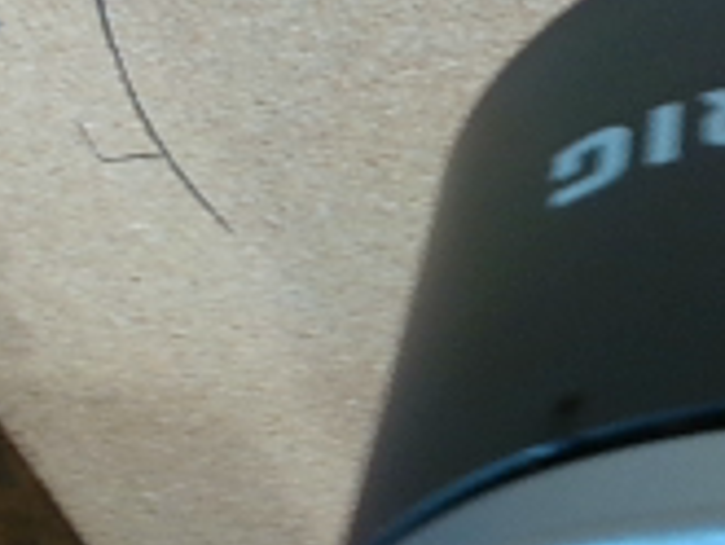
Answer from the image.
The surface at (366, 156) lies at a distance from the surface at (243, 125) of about 0.042 m.
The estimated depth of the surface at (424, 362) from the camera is 0.142 m.
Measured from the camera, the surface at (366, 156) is 0.448 m away.
